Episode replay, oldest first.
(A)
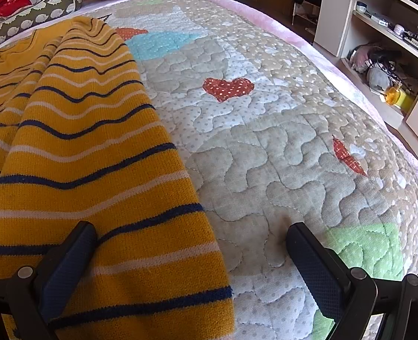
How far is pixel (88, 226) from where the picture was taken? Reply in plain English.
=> The camera is 0.094 m from pixel (88, 226).
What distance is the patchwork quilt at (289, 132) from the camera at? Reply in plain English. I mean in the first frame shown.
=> That's 0.150 m.
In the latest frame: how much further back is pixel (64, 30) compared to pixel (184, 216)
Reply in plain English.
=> Roughly 0.182 m.
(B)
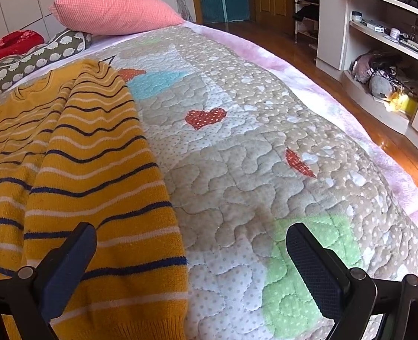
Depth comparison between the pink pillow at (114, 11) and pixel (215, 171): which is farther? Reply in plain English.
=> The pink pillow at (114, 11) is further.
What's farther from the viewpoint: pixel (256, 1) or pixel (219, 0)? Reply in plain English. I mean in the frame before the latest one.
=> Pixel (256, 1) is the farther one.
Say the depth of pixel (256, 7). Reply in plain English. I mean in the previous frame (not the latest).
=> The camera is 2.149 m from pixel (256, 7).
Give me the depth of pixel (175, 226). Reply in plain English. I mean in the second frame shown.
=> Somewhere near 0.142 m.
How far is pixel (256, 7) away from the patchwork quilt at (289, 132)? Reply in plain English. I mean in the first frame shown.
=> Somewhere around 2.788 m.
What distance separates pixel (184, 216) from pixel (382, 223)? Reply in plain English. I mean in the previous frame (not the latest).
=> Straight line: 0.120 m.
